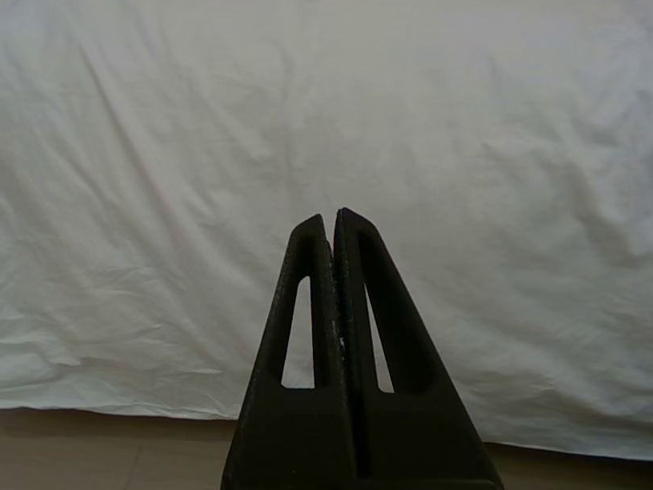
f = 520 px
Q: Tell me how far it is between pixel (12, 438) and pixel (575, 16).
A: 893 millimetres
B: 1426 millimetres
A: A
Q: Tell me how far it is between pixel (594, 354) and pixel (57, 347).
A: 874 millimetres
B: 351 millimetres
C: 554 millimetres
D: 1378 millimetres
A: C
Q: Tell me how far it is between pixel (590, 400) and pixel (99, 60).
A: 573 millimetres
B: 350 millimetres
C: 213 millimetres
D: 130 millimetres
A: A
